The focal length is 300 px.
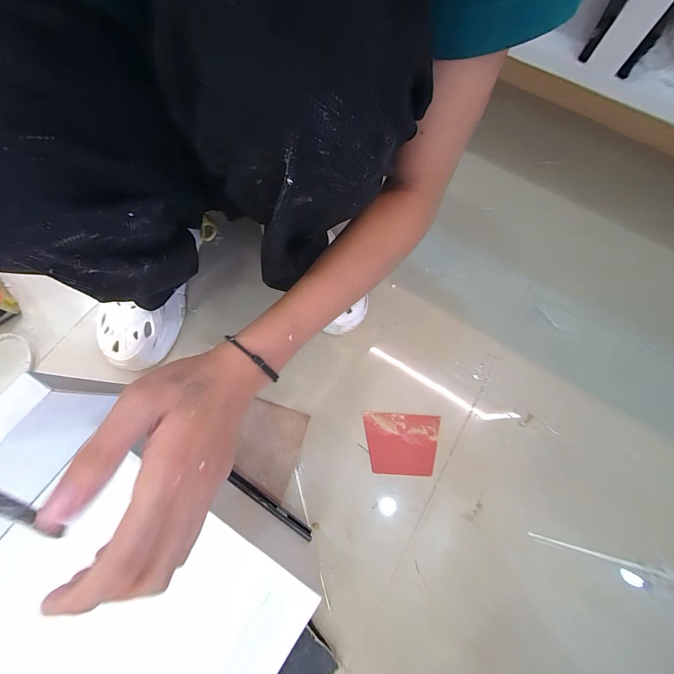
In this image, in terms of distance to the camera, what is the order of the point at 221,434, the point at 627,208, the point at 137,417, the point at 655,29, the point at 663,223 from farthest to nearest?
the point at 627,208
the point at 663,223
the point at 655,29
the point at 221,434
the point at 137,417

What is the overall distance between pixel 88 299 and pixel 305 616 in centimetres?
53.5

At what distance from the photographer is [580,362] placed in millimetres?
414

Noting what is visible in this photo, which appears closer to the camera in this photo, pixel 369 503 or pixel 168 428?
pixel 168 428

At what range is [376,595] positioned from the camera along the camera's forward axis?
0.392 meters

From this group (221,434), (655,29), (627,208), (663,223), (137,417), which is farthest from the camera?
(627,208)

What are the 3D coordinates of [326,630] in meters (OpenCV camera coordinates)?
(-0.012, 0.360, 0.373)

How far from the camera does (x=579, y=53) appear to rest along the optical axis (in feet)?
1.244

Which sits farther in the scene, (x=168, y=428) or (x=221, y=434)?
(x=221, y=434)

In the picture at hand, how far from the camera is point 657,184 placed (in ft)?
1.867

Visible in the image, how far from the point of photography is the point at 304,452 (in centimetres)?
43.3

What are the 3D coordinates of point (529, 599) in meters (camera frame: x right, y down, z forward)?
(0.248, 0.339, 0.391)

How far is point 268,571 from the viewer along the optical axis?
0.914ft

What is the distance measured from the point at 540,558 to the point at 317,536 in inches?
11.64

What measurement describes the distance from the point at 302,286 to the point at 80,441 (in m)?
0.245

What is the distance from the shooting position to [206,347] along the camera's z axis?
1.590ft

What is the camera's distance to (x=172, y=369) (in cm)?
18.3

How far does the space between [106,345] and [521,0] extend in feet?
1.761

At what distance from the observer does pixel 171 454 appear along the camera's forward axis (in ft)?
0.529

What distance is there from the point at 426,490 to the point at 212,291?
0.455m

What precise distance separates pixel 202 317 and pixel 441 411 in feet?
1.331

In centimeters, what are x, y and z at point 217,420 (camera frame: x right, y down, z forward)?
(-7.6, 5.3, 19.3)

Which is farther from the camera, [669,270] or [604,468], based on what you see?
[604,468]
